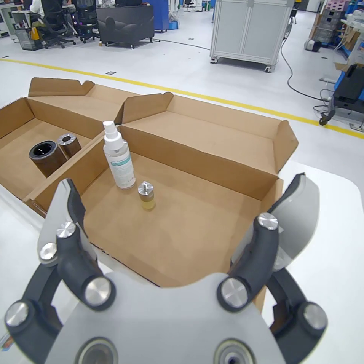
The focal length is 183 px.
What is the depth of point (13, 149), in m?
0.439
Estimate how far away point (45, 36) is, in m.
3.703
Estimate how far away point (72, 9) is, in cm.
376.0
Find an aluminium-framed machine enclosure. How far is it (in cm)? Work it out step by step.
Pixel: (252, 20)
Endpoints: (214, 10), (288, 23)
Size in pixels = sqrt((288 - 214)^2 + (23 - 10)^2) = 75 px
Real size ≈ 99.7 cm
Distance from the camera = focal length * real size / size in pixels = 183 * 99.7 / 75 = 243.3 cm
